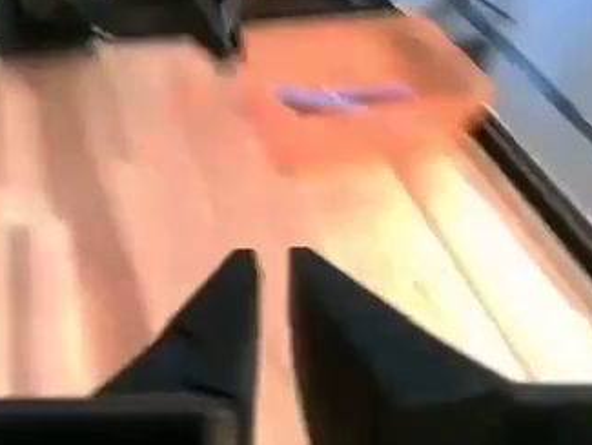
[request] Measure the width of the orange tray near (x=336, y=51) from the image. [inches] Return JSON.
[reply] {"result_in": 7.9}
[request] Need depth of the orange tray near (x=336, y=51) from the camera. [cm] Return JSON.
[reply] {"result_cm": 55.5}
